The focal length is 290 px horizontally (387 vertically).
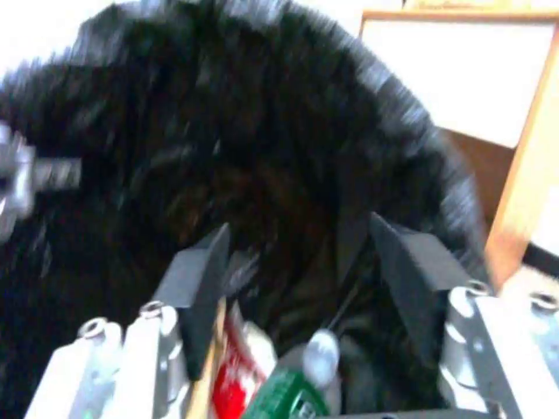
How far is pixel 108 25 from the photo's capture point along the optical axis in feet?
0.548

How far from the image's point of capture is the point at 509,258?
641mm

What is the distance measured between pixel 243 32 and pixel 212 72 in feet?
0.115

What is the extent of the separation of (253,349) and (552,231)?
0.817m

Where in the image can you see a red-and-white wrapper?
(233, 367)

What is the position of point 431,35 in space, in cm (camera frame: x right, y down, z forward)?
(30.3, -25.3, 56.5)

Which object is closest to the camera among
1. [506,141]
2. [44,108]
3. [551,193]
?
[44,108]

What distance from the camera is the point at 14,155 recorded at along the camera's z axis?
6.12 inches

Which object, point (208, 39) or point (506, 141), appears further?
point (506, 141)

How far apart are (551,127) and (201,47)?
24.96 inches

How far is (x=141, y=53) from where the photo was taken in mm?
183

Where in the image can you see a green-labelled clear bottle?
(286,390)

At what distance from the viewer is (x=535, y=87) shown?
454 mm

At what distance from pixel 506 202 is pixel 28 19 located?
76.9 centimetres

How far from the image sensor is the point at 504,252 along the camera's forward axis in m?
0.604

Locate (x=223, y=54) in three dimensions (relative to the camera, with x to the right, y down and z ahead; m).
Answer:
(-0.038, -0.077, 0.195)

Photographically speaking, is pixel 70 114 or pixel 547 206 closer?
pixel 70 114

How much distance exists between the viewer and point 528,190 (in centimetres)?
56.8

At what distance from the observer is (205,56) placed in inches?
7.73
